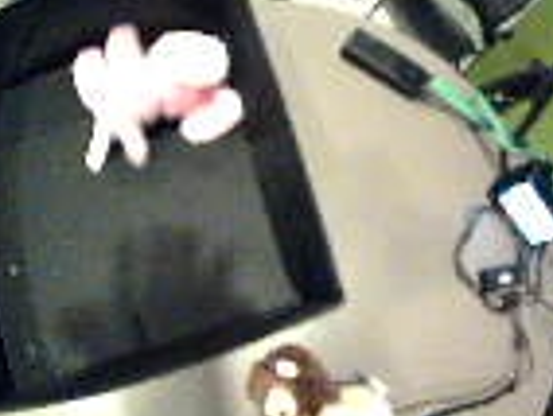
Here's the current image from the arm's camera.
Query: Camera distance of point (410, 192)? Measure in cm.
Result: 42.4
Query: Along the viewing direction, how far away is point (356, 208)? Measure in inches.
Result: 15.7
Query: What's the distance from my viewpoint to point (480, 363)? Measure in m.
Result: 0.357
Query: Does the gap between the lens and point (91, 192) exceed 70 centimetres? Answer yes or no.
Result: No.
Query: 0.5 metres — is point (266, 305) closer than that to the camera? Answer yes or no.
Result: Yes.
